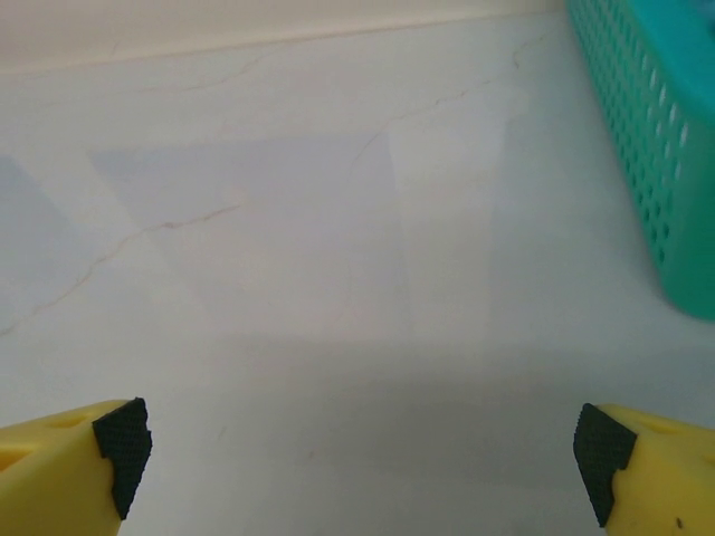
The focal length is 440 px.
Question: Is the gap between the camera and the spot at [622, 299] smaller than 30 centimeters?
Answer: Yes

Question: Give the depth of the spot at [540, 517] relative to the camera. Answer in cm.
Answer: ~13.2 centimeters

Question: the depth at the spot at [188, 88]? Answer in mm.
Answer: ~365 millimeters

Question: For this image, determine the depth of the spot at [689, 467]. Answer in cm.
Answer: ~6.5 centimeters

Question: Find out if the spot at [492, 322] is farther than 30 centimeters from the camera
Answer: No

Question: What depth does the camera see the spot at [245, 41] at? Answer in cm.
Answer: ~40.6 centimeters

